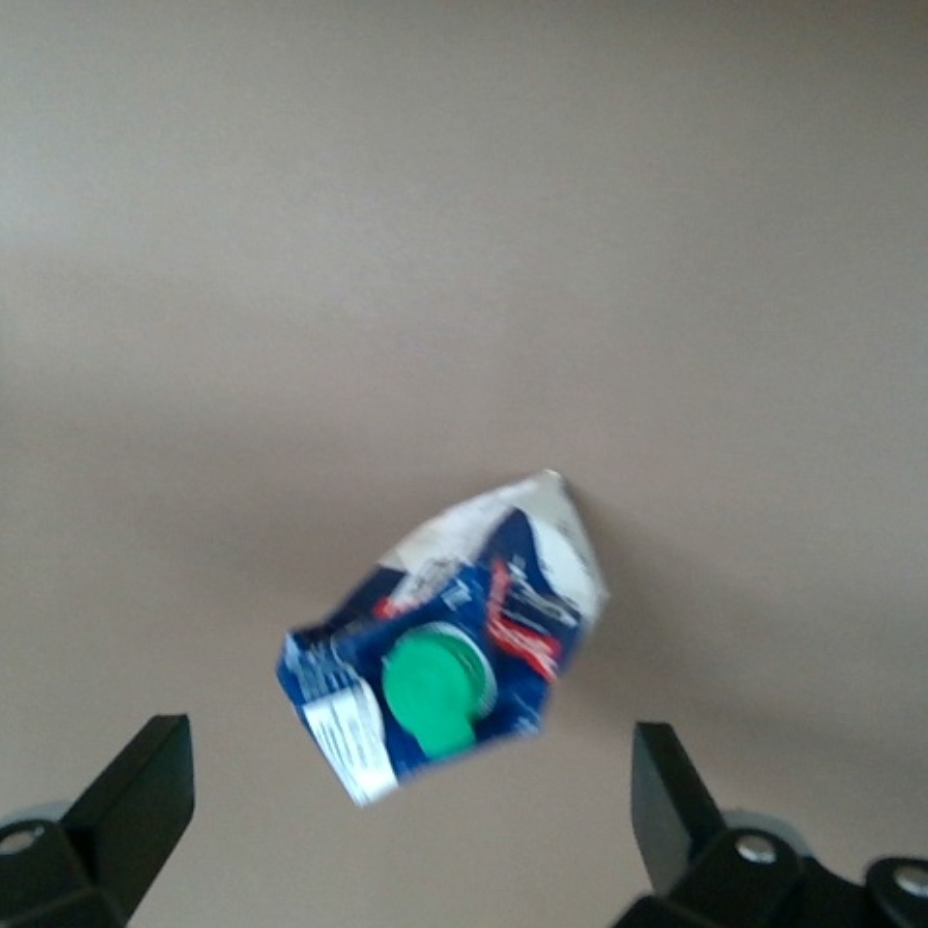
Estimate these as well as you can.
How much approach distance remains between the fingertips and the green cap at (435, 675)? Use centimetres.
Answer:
roughly 6.1 cm
